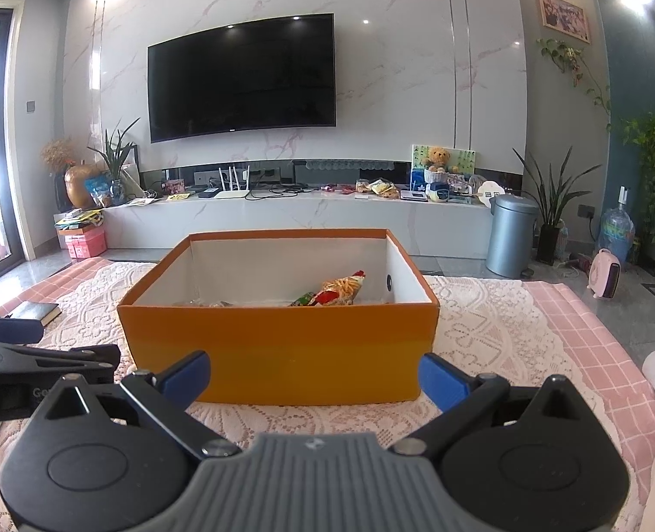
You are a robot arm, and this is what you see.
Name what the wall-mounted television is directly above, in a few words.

A long, low white marble-look console

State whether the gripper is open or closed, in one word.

Open

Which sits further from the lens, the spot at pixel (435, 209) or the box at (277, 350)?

The spot at pixel (435, 209)

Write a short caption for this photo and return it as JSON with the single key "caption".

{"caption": "A robot gripper faces an open box on a lace-covered table in a living room"}

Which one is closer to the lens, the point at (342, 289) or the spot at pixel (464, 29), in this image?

The point at (342, 289)

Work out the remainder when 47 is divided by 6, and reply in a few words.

The remainder is 5

